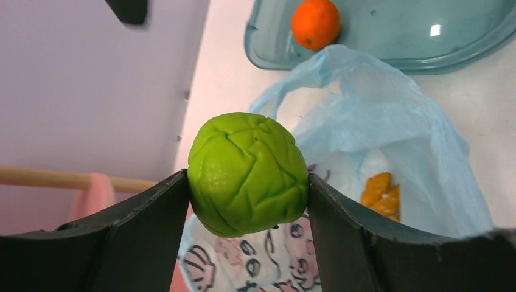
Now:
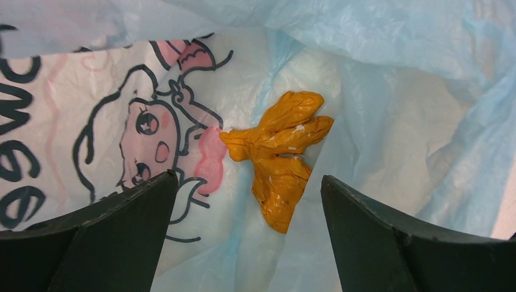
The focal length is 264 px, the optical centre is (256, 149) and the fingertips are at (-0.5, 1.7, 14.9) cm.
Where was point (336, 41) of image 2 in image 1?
[362, 145]
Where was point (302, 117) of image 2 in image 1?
[382, 189]
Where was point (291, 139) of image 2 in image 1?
[383, 205]
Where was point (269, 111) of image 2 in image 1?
[363, 194]
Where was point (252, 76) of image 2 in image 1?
[345, 179]
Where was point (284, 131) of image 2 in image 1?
[376, 202]
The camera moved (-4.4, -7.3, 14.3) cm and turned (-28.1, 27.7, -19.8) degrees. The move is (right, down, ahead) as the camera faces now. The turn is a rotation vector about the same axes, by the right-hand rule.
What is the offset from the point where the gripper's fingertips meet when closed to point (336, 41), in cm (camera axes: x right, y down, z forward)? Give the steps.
Match in image 1: (362, 145)
Lens distortion: small
Without the rotation = (362, 145) rotated by (28.1, -27.7, 19.8) degrees = (252, 26)
Shift in x = 252 − 336 = -84 px
Pixels from centre = 252 − 256 = -4 px
Depth = (focal length × move right − pixels from centre × move ahead) / shift = (264 × (-4.4) − (-4) × 14.3) / (-84) = (-1161.6 − (-57.2)) / (-84) = -1104.4 / (-84) = 13.1 cm
Right of the camera = (x − centre x) × depth / focal length = (336 − 256) × 13.1 / 264 = 4.0 cm
Down from the camera = (y − centre y) × depth / focal length = (41 − 149) × 13.1 / 264 = -5.4 cm
From the fingertips = (right, down, depth) − fingertips = (4.0, -5.4, 13.1) − (-0.5, 1.7, 14.9) = (4.5, -7.1, -1.8) cm
Between the fingers? no
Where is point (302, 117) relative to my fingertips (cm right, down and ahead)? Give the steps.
Match in image 1: (382, 189)
Lens distortion: small
Without the rotation = (382, 189) rotated by (28.1, -27.7, 19.8) degrees = (250, 75)
Shift in x = 250 − 302 = -52 px
Pixels from centre = 250 − 256 = -6 px
Depth = (focal length × move right − pixels from centre × move ahead) / shift = (264 × (-4.4) − (-6) × 14.3) / (-52) = (-1161.6 − (-85.8)) / (-52) = -1075.8 / (-52) = 20.7 cm
Right of the camera = (x − centre x) × depth / focal length = (302 − 256) × 20.7 / 264 = 3.6 cm
Down from the camera = (y − centre y) × depth / focal length = (117 − 149) × 20.7 / 264 = -2.5 cm
From the fingertips = (right, down, depth) − fingertips = (3.6, -2.5, 20.7) − (-0.5, 1.7, 14.9) = (4.1, -4.2, 5.8) cm
Between the fingers? no
